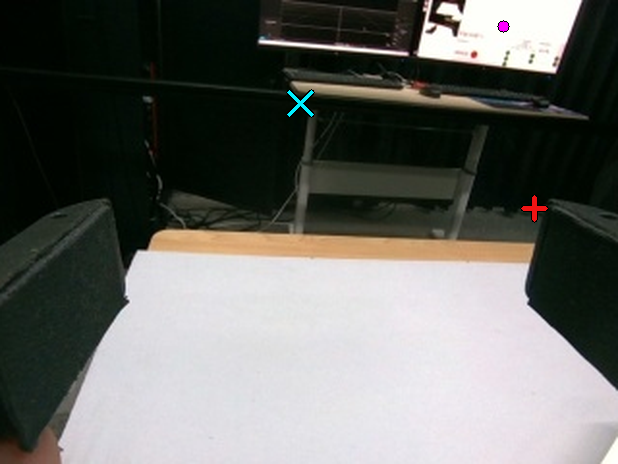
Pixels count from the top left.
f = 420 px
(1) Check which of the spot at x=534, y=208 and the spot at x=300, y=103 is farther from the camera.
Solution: the spot at x=534, y=208
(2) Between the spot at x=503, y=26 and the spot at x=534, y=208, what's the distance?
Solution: around 1.34 metres
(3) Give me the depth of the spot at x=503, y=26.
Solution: around 1.68 metres
